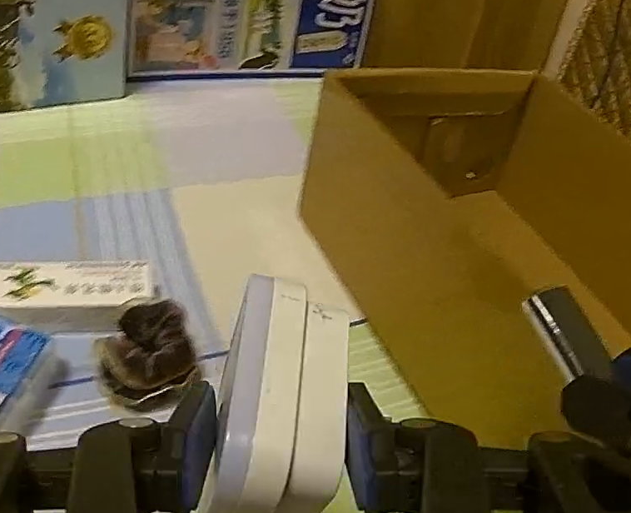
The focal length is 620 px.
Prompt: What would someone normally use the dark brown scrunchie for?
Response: It is normally used to tie back hair.

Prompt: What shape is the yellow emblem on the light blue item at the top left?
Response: Roughly round

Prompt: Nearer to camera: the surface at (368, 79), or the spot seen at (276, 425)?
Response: spot seen at (276, 425)

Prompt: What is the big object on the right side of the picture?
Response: It is an open brown cardboard box.

